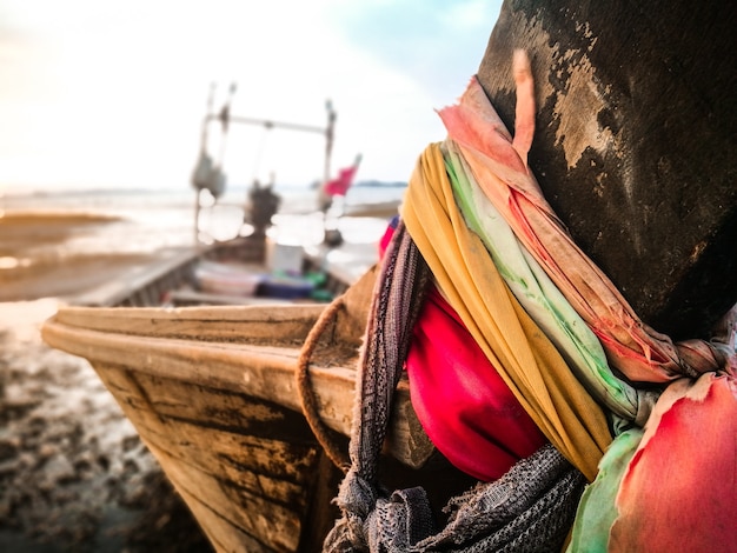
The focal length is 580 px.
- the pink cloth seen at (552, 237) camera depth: 25.8 in
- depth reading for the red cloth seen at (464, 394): 26.6 in
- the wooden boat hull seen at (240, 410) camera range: 42.2 in
